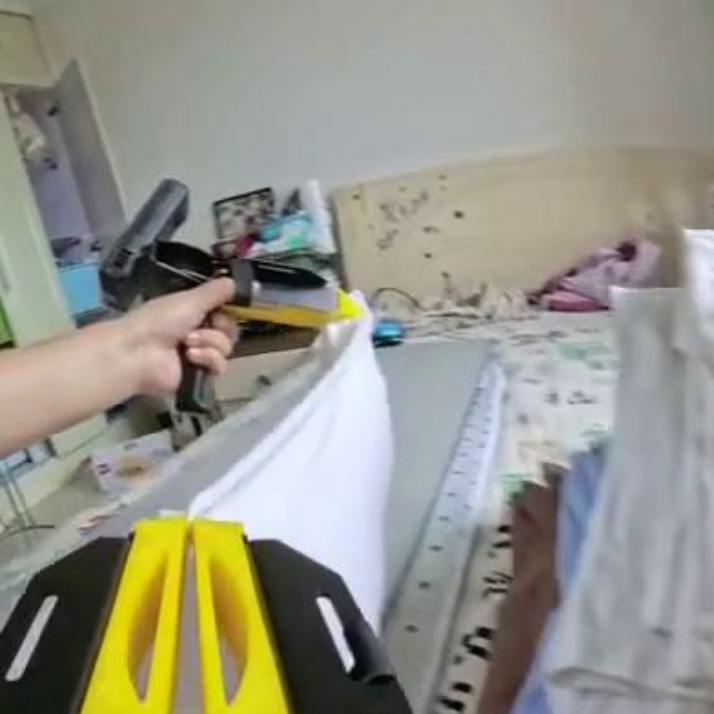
**Question:** What distance is the spot at column 383, row 183 from the camera at (metres)? Round it. Digits only.
**Answer:** 3.1

**Question:** What distance is the spot at column 275, row 203 from the camera at (metres)? Round it. Digits only.
**Answer:** 3.3

**Question:** What distance is the spot at column 516, row 186 from the camera at (metres)? Round it. Digits only.
**Answer:** 3.0

**Question:** What distance is the spot at column 592, row 190 from the camera at (metres)? Round it. Digits only.
**Answer:** 2.9

